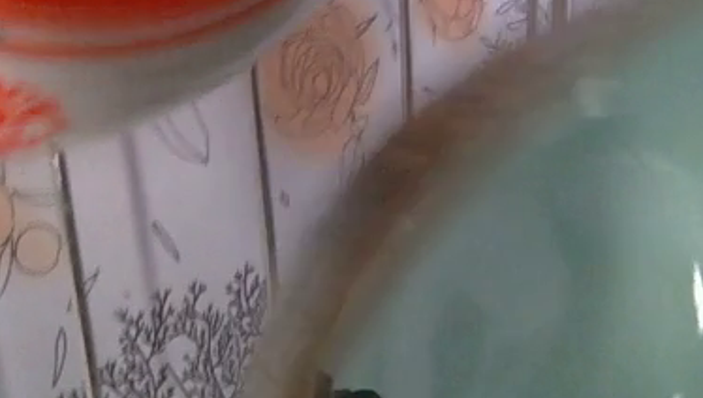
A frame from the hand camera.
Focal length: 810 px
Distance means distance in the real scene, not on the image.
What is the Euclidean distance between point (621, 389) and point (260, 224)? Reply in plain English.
Looks like 71 millimetres.

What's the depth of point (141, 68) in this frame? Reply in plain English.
64 millimetres from the camera.

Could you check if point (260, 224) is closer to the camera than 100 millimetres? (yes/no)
no

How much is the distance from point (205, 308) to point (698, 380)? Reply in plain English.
Close to 89 millimetres.

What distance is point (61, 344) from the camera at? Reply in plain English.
Looks like 132 millimetres.

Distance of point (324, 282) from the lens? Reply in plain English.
Looks like 166 millimetres.

